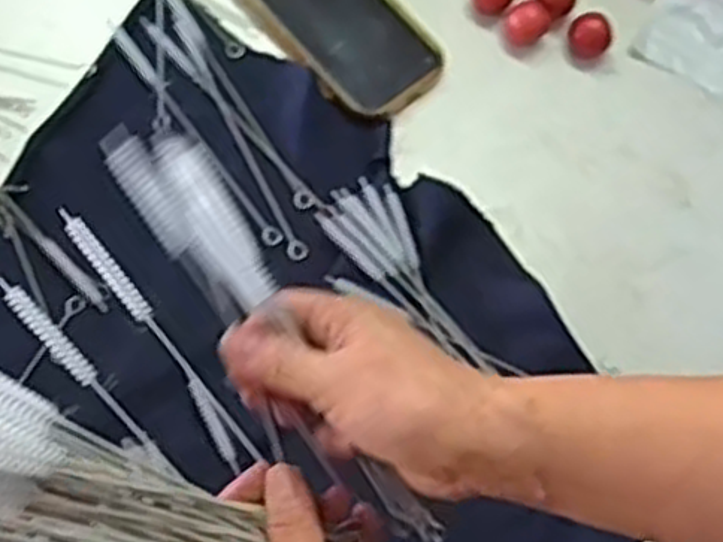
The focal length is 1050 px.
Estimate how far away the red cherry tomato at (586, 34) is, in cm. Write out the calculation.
Endpoints: (589, 11), (589, 62)
Actual span ≈ 3.6 cm
Apparent span = 62 - 11 = 51 px
Distance = focal length * actual span / apparent span = 1050 * 3.6 / 51 = 74.1 cm
